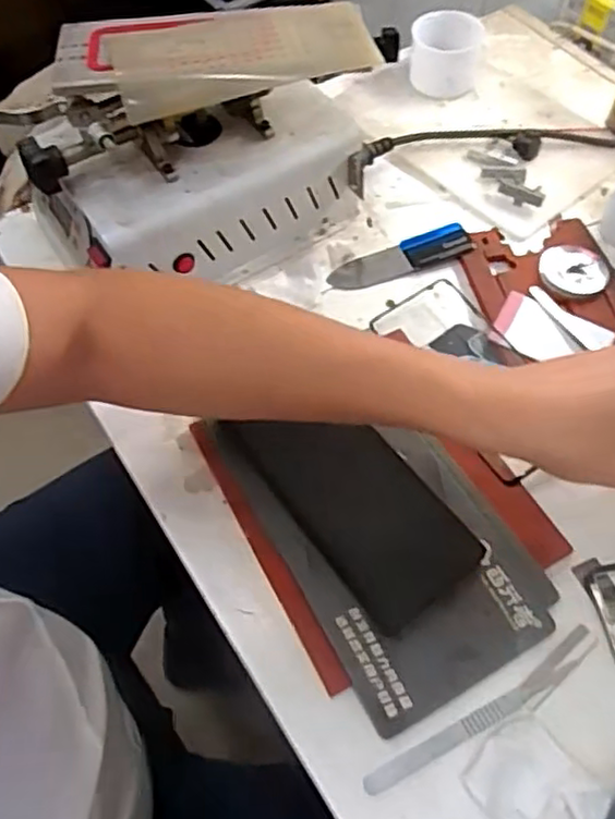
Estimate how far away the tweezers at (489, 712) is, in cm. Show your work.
Edges: (369, 796), (593, 637)
True size across the view ≈ 15.0 cm
Size in the image = √((593 − 369)² + (796 − 637)²) = 275 px
Focal length ≈ 700 px
Depth = focal length × true size / size in the image = 700 × 15.0 / 275 = 38.2 cm
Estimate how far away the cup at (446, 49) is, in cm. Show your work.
Edges: (445, 9), (445, 100)
True size across the view ≈ 8.6 cm
Size in the image = 100 − 9 = 91 px
Depth = focal length × true size / size in the image = 700 × 8.6 / 91 = 66.2 cm
